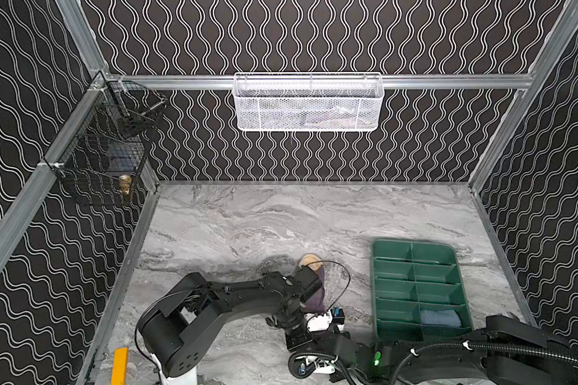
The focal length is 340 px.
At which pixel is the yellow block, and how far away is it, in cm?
(118, 373), 82.1 cm
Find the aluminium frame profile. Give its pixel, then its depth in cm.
(95, 55), 87.7 cm
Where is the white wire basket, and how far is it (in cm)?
(259, 100), 87.2 cm
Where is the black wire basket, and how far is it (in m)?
(102, 162), 0.948 m
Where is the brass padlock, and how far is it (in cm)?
(125, 181), 83.4 cm
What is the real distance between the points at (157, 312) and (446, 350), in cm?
44.6
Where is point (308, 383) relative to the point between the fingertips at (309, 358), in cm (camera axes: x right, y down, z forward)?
-0.3, 4.9, -3.2
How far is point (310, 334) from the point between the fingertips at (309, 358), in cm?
10.5
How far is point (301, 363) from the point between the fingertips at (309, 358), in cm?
12.3
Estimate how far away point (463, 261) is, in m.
1.031
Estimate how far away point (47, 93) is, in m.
0.747
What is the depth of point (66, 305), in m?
0.814
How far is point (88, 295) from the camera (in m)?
0.898
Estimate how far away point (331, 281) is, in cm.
98.6
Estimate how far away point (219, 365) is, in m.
0.851
